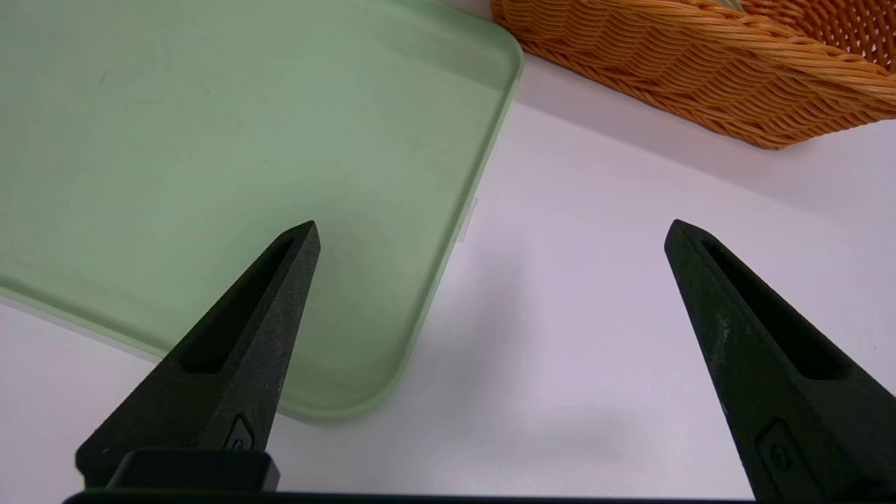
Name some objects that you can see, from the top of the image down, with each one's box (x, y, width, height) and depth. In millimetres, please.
brown wicker basket: [491, 0, 405, 148]; 242 mm
green plastic tray: [0, 0, 522, 417]; 243 mm

